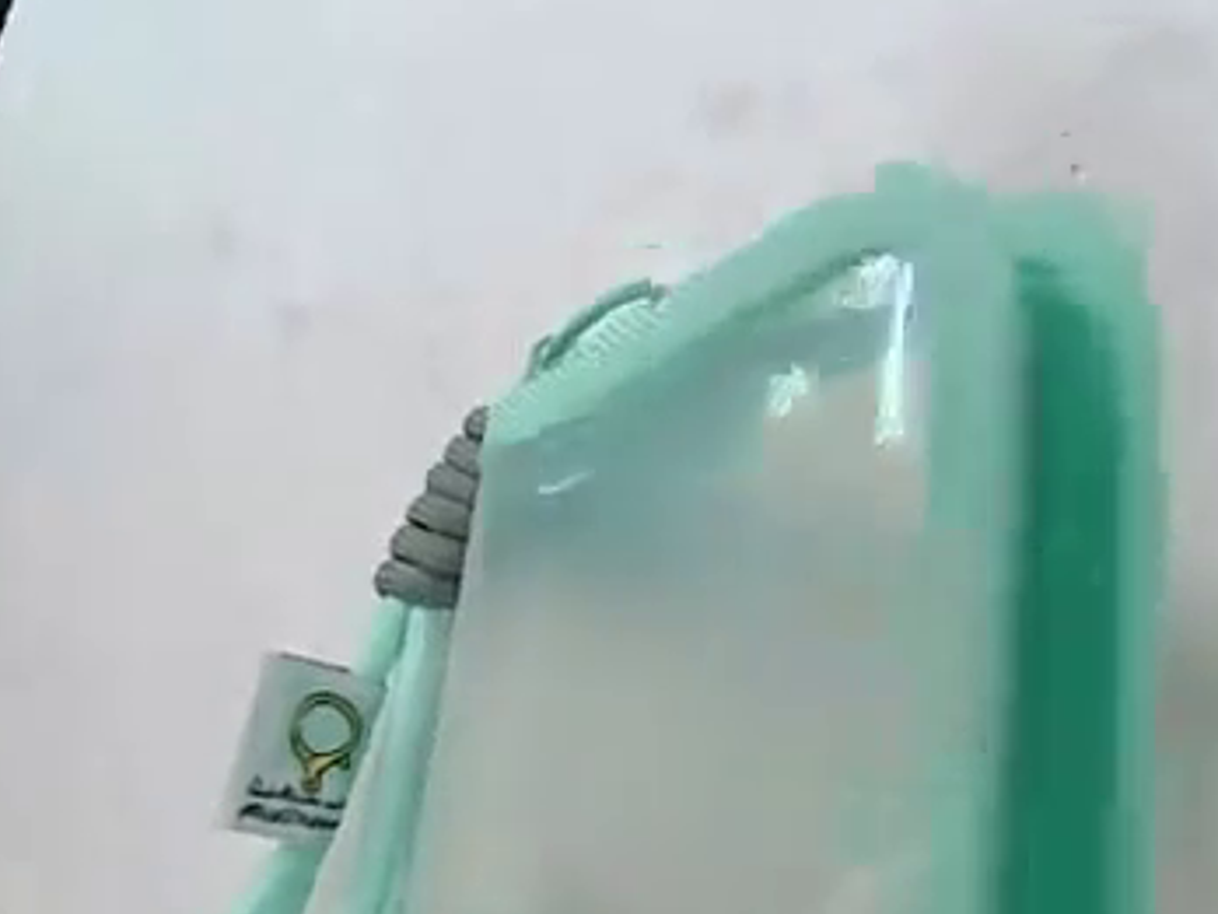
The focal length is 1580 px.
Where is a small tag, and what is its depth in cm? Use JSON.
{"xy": [313, 716], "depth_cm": 25.5}
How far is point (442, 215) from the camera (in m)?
0.28
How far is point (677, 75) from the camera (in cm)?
24.9
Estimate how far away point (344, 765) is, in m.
0.26
